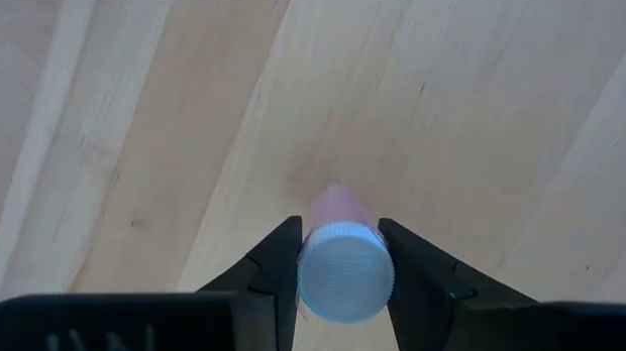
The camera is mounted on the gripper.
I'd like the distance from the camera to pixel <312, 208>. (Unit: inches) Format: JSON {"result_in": 6.0}
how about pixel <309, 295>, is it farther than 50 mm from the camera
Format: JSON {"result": true}
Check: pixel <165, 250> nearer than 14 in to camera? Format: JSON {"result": true}
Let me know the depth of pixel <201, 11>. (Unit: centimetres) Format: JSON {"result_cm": 14.3}
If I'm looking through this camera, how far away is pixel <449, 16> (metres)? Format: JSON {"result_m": 0.139}
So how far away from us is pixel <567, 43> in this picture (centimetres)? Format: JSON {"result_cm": 13.8}
